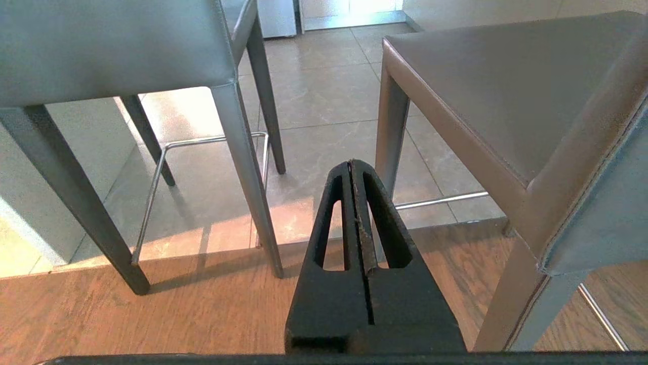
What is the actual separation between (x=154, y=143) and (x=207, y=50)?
2.097 ft

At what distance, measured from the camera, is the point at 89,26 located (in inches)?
15.58

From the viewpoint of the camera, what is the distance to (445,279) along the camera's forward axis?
0.791m

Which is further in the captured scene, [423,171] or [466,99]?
[423,171]

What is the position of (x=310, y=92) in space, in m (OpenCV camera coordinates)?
(-0.076, -0.429, 1.512)

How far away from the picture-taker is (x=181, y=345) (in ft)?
2.317

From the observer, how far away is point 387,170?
624mm

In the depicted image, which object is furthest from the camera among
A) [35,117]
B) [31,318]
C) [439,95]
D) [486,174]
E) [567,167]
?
[31,318]

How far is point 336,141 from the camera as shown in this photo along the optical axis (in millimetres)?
1224

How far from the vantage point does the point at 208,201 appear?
1.030 metres

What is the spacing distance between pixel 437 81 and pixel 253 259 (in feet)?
2.184

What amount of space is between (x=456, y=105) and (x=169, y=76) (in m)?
0.385

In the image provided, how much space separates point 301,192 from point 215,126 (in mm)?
570

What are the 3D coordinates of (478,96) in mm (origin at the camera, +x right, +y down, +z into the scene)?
(161, -94, 342)

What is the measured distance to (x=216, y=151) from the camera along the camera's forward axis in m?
1.218

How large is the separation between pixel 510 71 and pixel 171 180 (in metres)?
1.019

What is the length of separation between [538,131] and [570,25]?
12.66 inches

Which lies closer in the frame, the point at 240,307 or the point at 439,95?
the point at 439,95

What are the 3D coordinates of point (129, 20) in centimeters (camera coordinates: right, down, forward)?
(-24.5, -20.4, 39.8)

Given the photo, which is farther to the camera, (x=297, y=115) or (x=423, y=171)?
(x=297, y=115)

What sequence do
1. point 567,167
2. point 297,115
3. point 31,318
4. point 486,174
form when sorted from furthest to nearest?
point 297,115, point 31,318, point 486,174, point 567,167

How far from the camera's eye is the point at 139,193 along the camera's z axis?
1.073 meters

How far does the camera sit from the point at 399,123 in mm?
552
